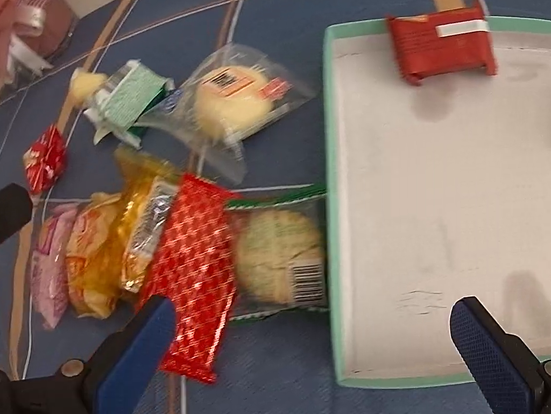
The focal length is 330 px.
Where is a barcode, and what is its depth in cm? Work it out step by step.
Pixel: (309, 276)
Edge pixels: (305, 262), (310, 304)
Size in the image = √((310 - 305)² + (304 - 262)²) = 42 px
Real size ≈ 2.2 cm
Depth = focal length × real size / size in the image = 330 × 2.2 / 42 = 17.3 cm
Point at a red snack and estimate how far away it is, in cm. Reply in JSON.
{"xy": [449, 40], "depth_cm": 18.6}
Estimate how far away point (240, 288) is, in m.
0.174
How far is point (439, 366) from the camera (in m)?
0.151
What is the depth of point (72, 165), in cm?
27.6
